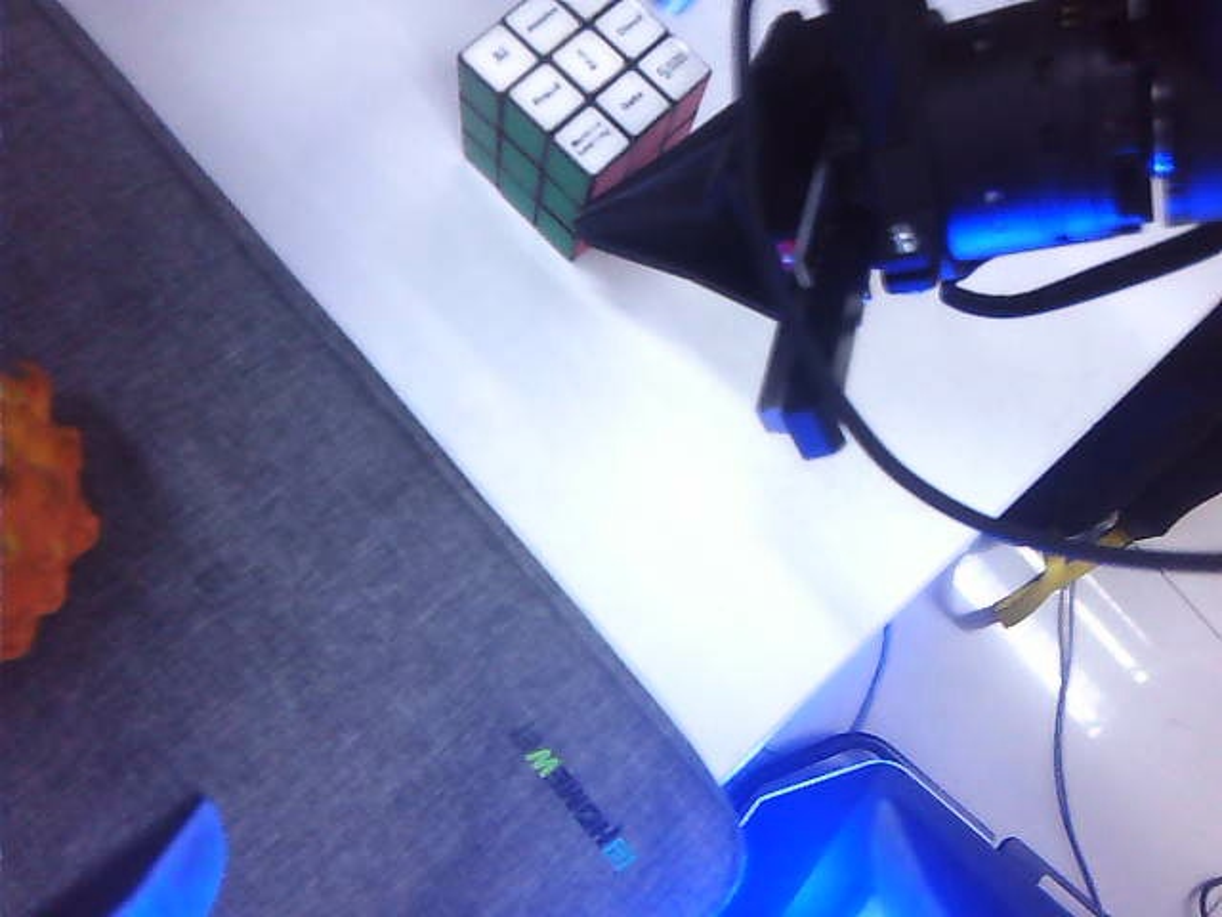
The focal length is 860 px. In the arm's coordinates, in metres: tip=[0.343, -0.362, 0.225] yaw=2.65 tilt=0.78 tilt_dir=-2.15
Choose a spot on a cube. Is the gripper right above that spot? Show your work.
Cube: at (579, 90)
Going straight down, the gripper lands at: (539, 738)
Gap right in the image ≈ 0.002 m
Gap up in the image ≈ 0.192 m
Image right, in the arm's axes = (cos(yaw), sin(yaw)) = (cos(2.65), sin(2.65)) = (-0.882, 0.472)
Image up, in the arm's axes = (-sin(yaw), cos(yaw)) = (-0.472, -0.882)
Move = gap right × image right + gap up × image up = 0.002 × (-0.882, 0.472) + 0.192 × (-0.472, -0.882) = (-0.092, -0.168) m
New position = tip + move = (0.343, -0.362) + (-0.092, -0.168) = (0.251, -0.530) m
Length of the move = √((-0.092)² + (-0.168)²) = 0.192 m
Lined up (within 0.02 m)? 0.192 ≥ 0.02, so no
